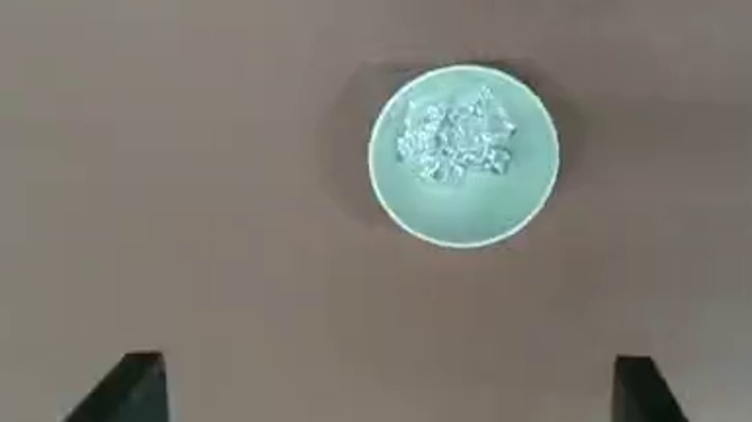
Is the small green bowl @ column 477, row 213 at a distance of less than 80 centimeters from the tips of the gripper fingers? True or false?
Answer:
true
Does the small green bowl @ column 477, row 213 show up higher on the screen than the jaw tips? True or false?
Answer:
true
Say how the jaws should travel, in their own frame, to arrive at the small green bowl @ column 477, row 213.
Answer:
right 3.1 centimeters, down 5.5 centimeters and forward 34.7 centimeters
